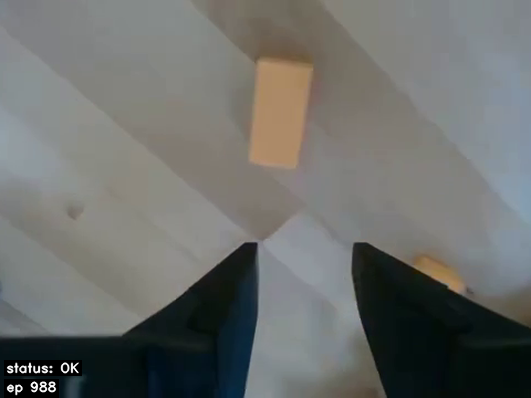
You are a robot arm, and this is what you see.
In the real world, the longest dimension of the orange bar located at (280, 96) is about 6.2 cm.
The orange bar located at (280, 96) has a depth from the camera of 20.0 cm.
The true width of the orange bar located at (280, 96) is 3.1 cm.
